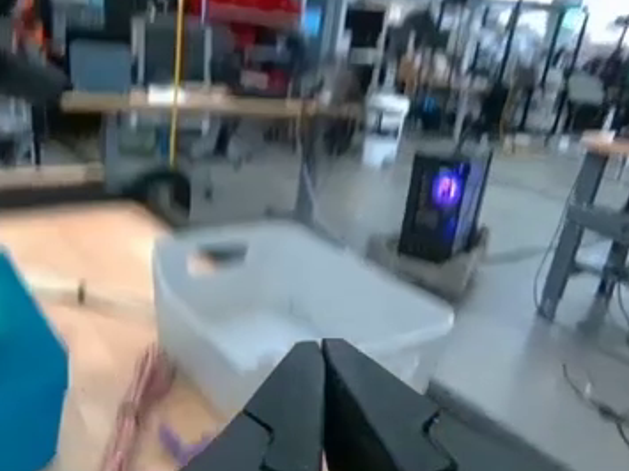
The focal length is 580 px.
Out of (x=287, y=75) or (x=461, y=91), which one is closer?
(x=287, y=75)

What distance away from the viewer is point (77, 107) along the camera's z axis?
2171 mm

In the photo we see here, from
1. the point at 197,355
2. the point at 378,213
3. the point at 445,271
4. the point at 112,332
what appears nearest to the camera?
the point at 197,355

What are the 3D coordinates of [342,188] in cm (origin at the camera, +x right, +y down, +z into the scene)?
(18.6, -32.0, 399.0)

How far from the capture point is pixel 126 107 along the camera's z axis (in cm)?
227.1

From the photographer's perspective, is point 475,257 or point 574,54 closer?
point 475,257

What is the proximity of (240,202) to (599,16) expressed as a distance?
317.9cm

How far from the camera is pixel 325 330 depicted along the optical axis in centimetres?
46.9

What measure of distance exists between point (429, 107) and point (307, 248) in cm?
475.2

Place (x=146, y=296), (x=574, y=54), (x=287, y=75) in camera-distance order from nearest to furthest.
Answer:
(x=146, y=296) < (x=287, y=75) < (x=574, y=54)

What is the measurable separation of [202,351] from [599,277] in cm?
302.8

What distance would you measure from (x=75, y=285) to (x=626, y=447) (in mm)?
1924

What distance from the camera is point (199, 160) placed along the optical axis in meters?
4.159

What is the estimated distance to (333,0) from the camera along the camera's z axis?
15.567 feet

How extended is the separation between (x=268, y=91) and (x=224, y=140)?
1304 millimetres

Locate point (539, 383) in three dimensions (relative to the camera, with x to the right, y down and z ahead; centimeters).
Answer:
(83.1, 55.1, 217.5)

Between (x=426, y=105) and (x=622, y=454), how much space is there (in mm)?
3633

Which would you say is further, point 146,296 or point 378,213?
point 378,213

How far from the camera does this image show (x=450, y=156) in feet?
8.481

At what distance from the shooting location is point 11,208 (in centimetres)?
67.3

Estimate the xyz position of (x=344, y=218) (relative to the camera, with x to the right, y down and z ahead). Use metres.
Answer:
(0.169, -0.096, 3.393)

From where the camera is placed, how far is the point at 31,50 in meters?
0.494

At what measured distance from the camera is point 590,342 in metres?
2.568
